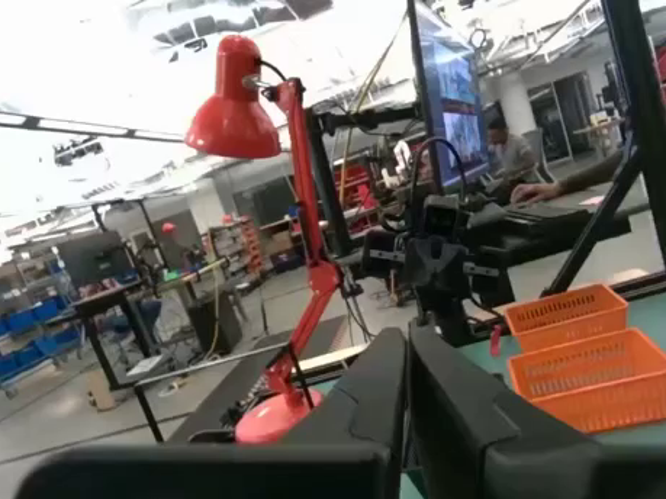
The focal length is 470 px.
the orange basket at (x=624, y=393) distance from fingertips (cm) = 41.3
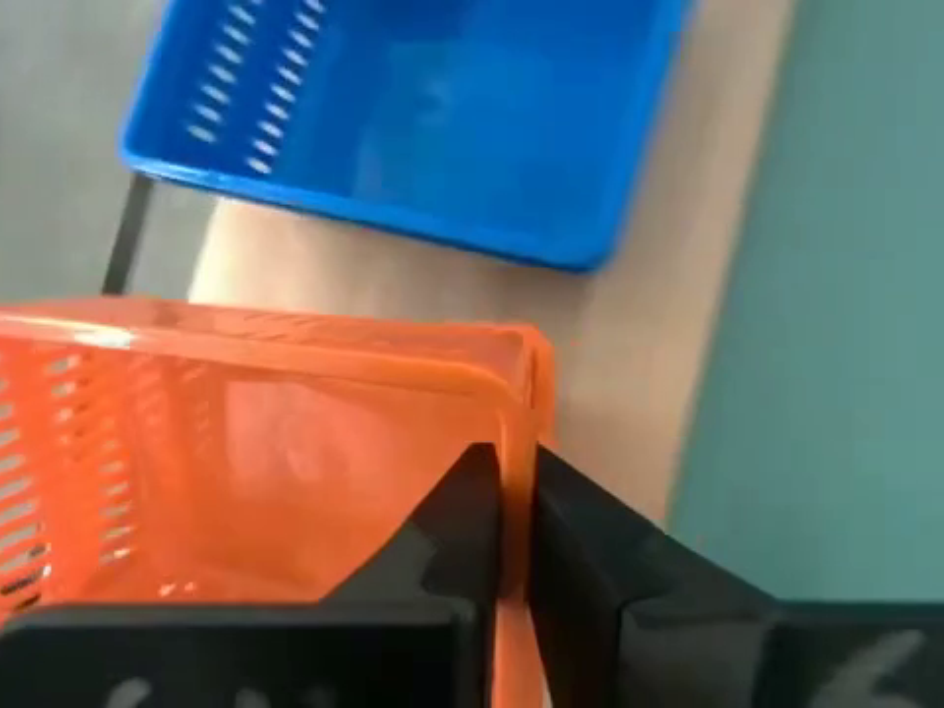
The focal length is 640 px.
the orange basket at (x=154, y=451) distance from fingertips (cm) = 11.4
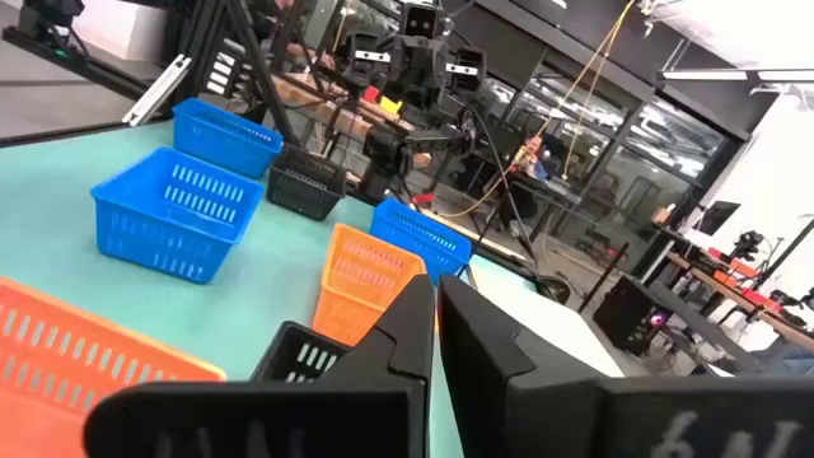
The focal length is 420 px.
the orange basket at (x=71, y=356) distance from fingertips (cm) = 20.8
